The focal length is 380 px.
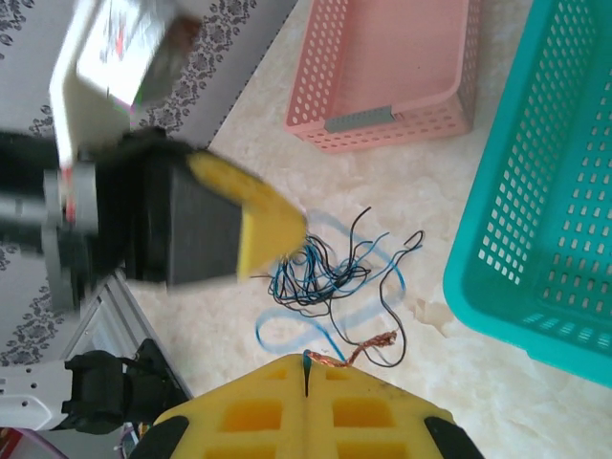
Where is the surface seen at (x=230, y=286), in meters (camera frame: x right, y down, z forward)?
(-0.108, 0.076, 0.541)

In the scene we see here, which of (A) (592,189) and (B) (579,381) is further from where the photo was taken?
(A) (592,189)

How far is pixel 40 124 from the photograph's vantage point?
22.66 inches

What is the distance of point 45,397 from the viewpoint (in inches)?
15.69

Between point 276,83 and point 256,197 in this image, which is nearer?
point 256,197

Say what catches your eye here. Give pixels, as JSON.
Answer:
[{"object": "brownish twisty wire", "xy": [369, 344]}, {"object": "blue wire", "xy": [277, 334]}]

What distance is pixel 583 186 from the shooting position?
1.045ft

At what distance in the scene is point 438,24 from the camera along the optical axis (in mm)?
470

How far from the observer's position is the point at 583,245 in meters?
0.306

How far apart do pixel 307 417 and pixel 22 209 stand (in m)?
0.160

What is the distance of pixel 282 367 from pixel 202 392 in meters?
0.480

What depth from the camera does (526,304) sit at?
311 mm

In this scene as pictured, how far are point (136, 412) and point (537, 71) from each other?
1.870ft

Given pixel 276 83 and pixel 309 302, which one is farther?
pixel 276 83

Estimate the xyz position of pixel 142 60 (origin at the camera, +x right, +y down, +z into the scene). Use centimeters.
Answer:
(-6.1, -6.5, 14.0)

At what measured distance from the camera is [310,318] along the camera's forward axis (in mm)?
444

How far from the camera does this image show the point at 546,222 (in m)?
0.324

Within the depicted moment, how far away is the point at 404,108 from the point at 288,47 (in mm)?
382
